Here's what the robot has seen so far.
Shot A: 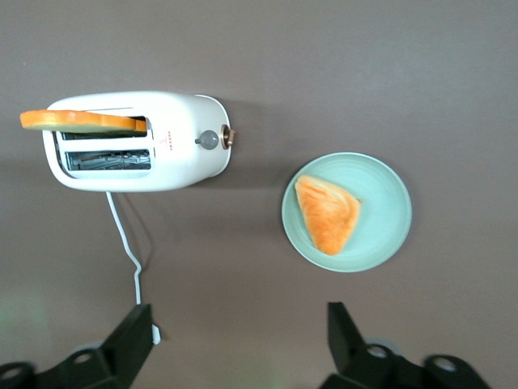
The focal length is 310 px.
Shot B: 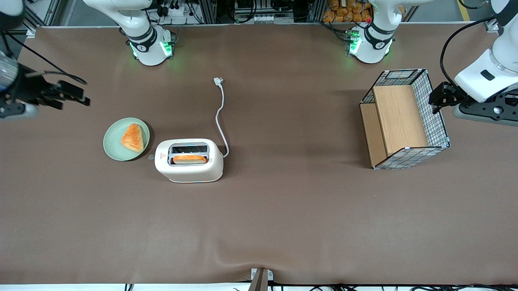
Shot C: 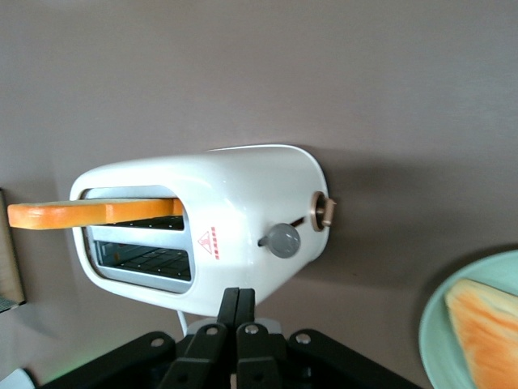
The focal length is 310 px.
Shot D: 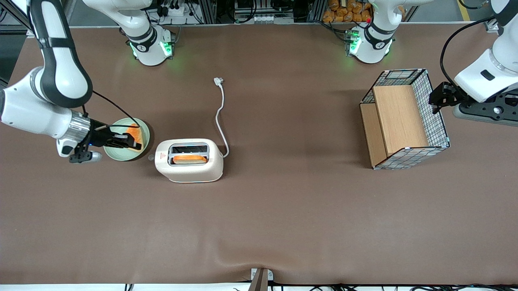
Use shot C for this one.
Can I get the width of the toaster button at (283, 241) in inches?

0.9 inches

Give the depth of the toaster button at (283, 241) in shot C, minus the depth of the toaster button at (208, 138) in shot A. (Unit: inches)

-7.0 inches

